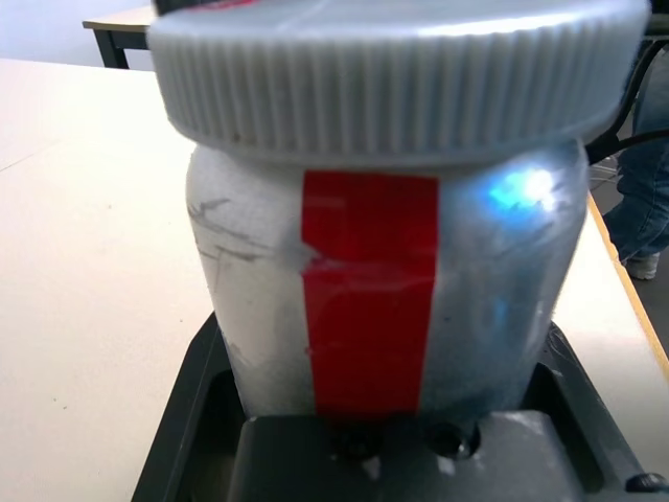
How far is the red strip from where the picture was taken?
Around 2.2 in
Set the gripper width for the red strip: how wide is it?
Around 0.7 in
